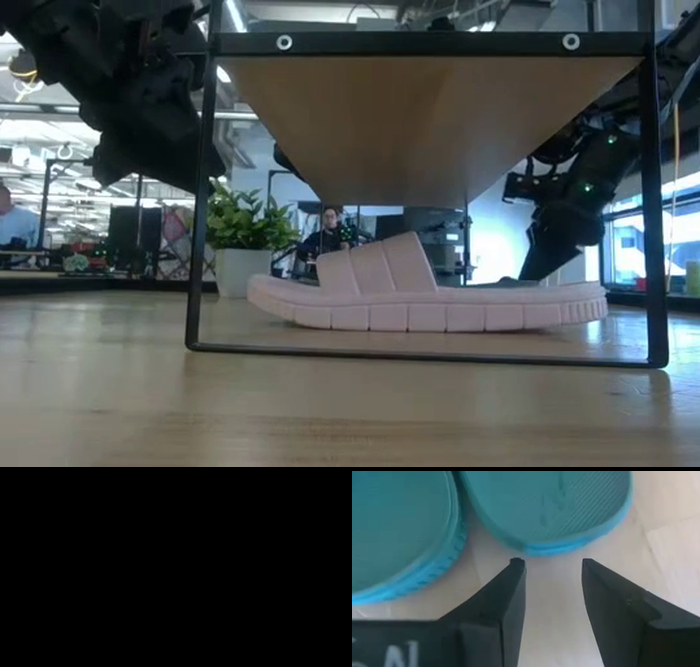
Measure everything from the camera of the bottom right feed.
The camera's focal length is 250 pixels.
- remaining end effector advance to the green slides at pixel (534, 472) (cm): 2.4
